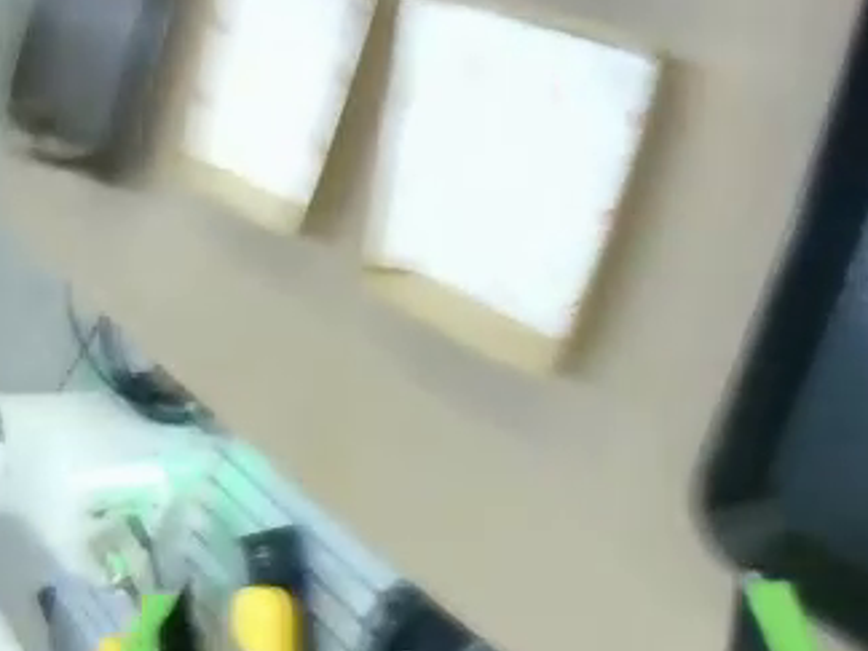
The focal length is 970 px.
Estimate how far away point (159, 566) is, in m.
0.875
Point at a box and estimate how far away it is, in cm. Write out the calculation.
Position in the image: (510, 167)
Edges: (452, 336), (535, 26)
Span in the image = sqrt((535 - 452)**2 + (336 - 26)**2) = 321 px
Actual span ~ 15.0 cm
Distance from the camera = focal length * actual span / span in the image = 970 * 15.0 / 321 = 45.3 cm
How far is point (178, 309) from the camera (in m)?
0.642
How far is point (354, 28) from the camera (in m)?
0.529
